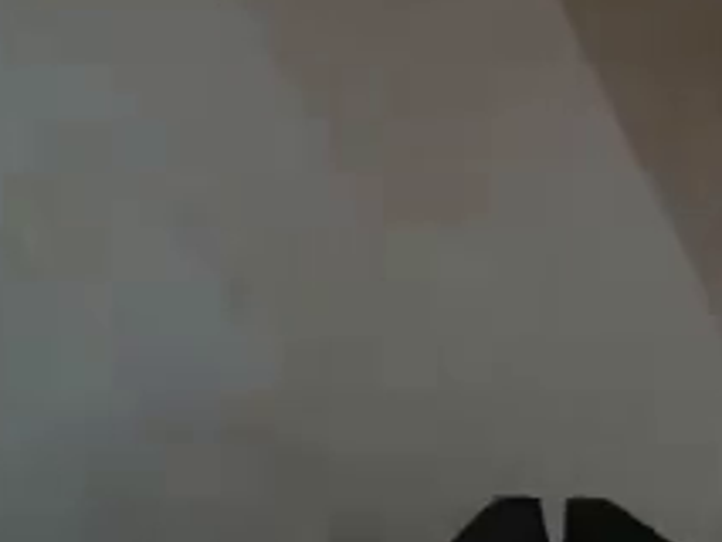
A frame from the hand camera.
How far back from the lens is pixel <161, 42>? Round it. Estimated at 16 cm.
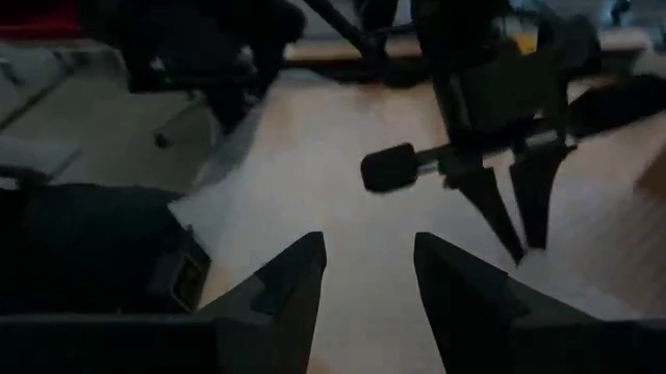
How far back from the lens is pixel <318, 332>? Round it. Estimated at 30 cm.
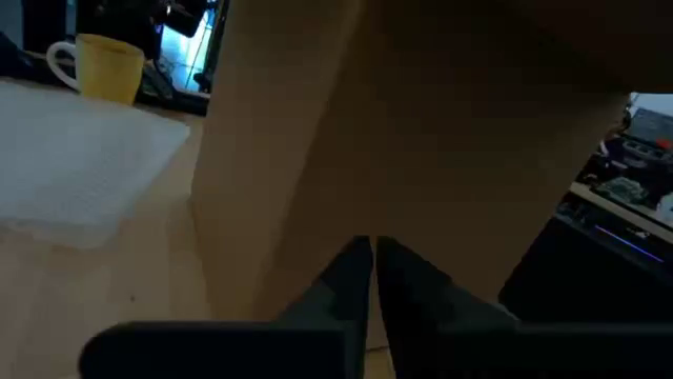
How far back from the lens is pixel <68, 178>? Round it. Estimated at 38 cm.
